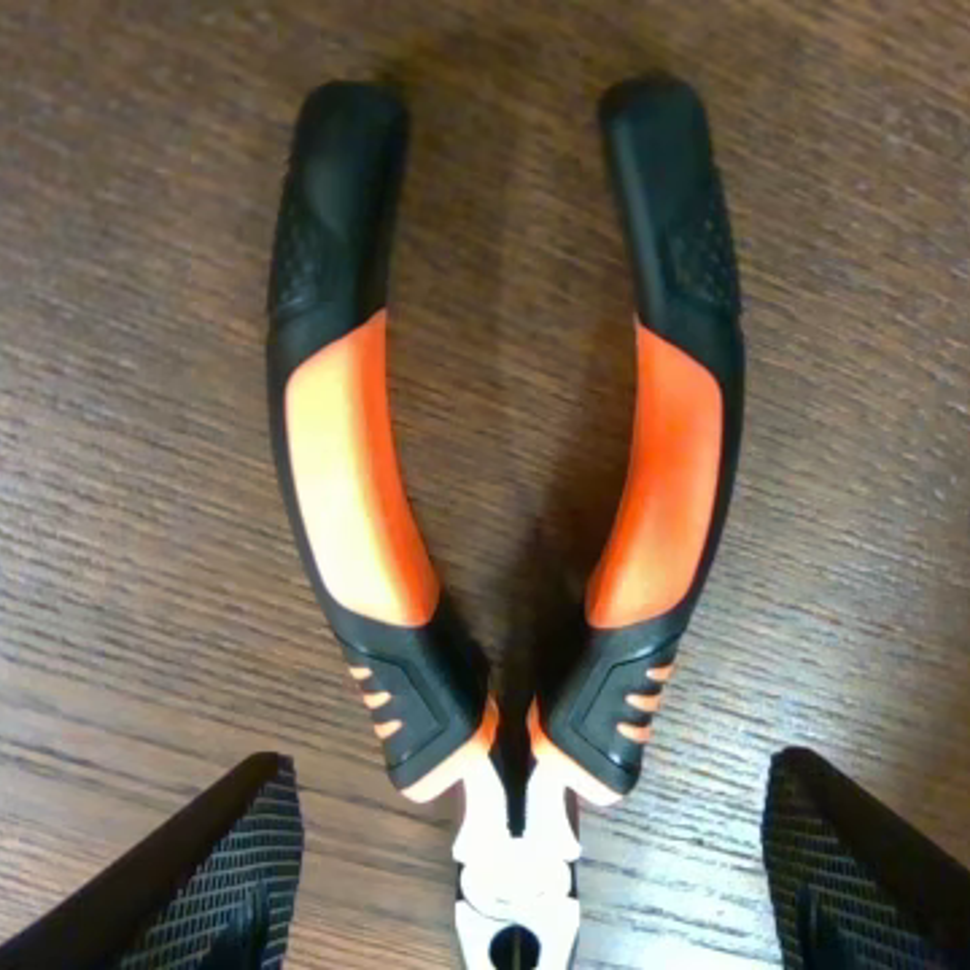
Does aligning the hand with the orange-and-black pliers at pixel 418,669 involve moving right? Write 1 for yes and 0 for no. 0
How far ahead of your fingertips is the orange-and-black pliers at pixel 418,669, counting only the way the gripper faces? [cm] Number only. 1.7
